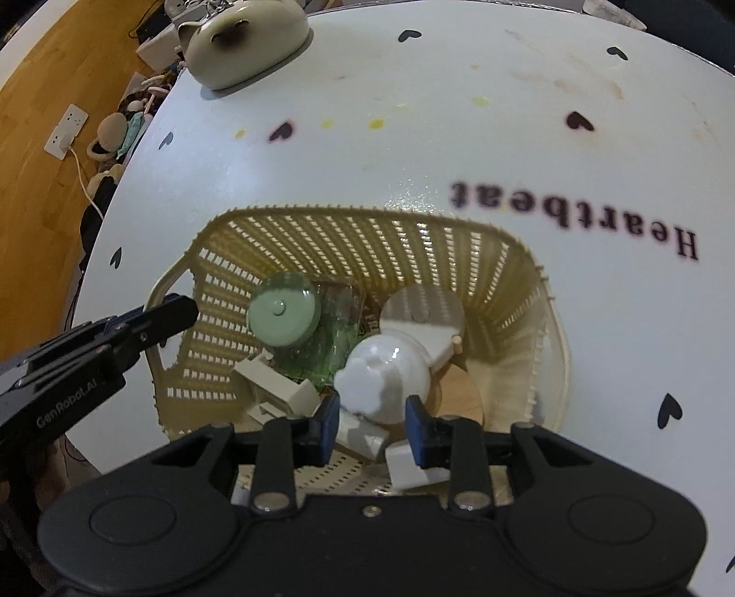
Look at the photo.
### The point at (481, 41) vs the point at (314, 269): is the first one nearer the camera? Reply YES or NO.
NO

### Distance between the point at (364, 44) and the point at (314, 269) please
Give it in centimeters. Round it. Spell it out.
thirty-two centimetres

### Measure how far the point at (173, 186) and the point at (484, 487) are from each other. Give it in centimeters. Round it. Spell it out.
forty-four centimetres

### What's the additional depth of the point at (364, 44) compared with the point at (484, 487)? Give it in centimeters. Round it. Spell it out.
twenty-six centimetres

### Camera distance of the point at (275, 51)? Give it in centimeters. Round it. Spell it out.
thirty-three centimetres

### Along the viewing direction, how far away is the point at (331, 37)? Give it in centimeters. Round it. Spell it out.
thirty-four centimetres

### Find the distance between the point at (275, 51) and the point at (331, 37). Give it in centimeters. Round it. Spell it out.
eight centimetres

